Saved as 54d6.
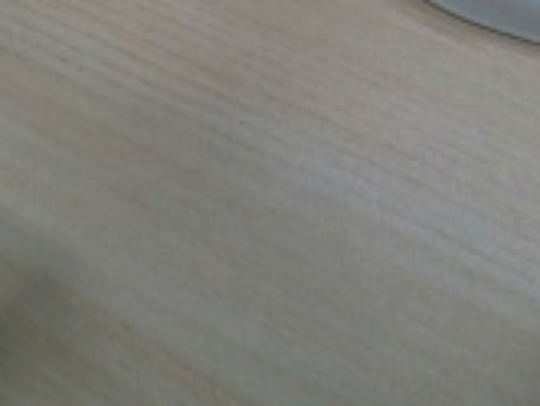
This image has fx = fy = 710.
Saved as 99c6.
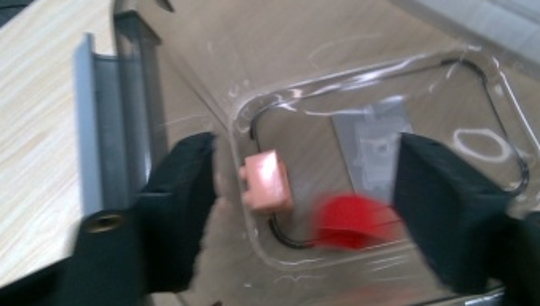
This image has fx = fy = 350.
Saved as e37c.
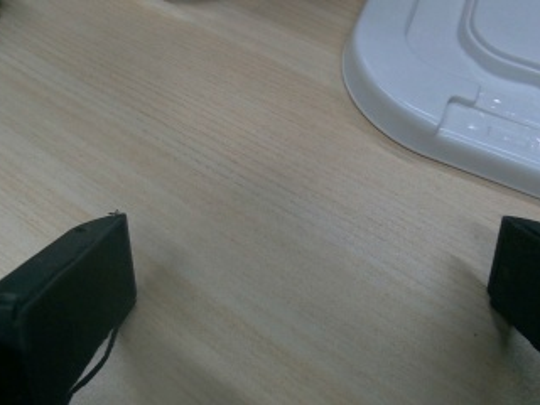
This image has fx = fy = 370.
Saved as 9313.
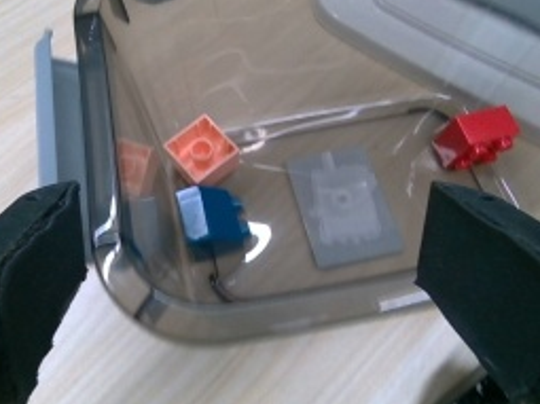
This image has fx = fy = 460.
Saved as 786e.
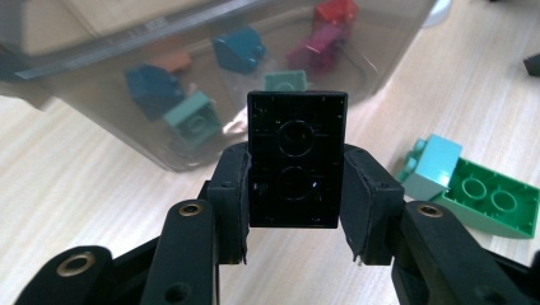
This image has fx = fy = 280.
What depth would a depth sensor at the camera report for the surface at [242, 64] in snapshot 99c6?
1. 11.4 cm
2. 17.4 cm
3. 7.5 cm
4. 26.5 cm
4
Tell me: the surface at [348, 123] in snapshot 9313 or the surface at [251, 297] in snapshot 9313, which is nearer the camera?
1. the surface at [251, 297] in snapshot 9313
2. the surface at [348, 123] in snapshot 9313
1
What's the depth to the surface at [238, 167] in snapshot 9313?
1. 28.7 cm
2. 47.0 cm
1
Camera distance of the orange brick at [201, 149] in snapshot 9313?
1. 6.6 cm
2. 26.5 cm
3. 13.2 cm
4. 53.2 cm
2
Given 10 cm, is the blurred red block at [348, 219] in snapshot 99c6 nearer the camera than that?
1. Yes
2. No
2
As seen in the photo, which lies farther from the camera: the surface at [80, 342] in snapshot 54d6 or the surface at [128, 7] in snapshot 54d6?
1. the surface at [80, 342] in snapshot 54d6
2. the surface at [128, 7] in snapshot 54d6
2
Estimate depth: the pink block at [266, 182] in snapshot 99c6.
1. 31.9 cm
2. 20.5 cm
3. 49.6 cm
2
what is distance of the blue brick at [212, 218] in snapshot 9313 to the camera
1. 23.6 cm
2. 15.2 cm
1
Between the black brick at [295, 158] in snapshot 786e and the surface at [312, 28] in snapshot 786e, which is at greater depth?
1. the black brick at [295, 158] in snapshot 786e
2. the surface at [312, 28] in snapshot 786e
2
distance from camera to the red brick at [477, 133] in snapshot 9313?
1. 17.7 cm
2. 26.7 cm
2
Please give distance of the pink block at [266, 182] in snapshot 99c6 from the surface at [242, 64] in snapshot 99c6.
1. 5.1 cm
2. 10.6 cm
2
